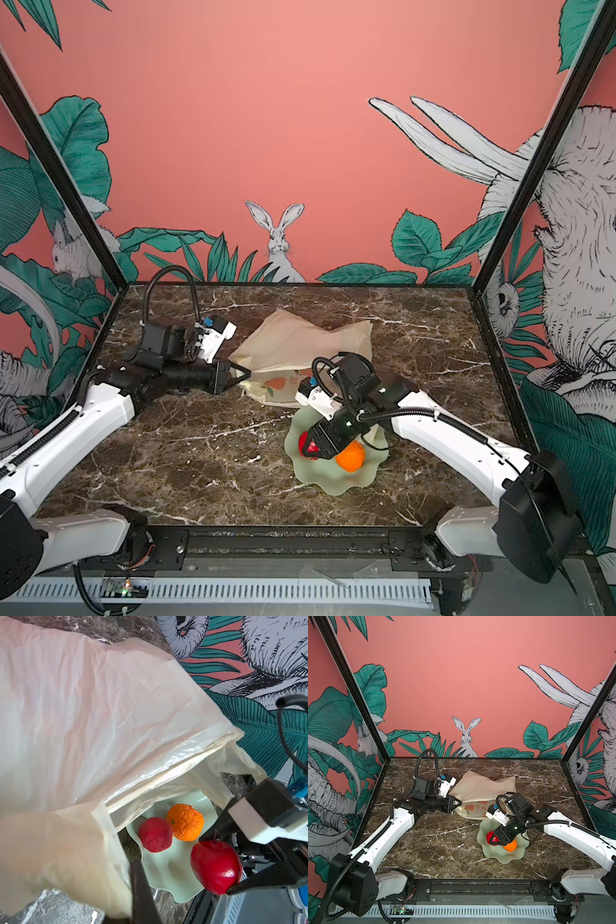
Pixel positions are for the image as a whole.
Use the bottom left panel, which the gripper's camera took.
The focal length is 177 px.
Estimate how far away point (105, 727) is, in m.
0.165
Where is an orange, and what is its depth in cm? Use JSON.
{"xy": [185, 821], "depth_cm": 32.6}
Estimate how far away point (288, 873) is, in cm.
16.2
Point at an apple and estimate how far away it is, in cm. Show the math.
Position in the image: (215, 867)
Edges: (197, 879), (234, 849)
Apparent size = √((234 − 197)² + (879 − 849)²) = 48 px
Actual size ≈ 5.0 cm
Distance = focal length × actual size ÷ apparent size = 177 × 5.0 ÷ 48 = 18.4 cm
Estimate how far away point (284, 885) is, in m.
0.162
